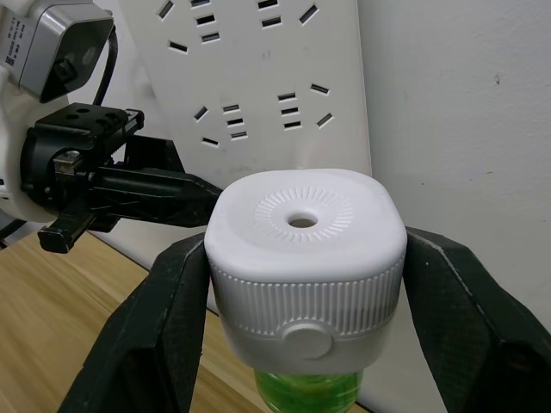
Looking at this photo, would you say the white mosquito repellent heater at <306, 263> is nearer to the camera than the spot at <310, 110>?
Yep.
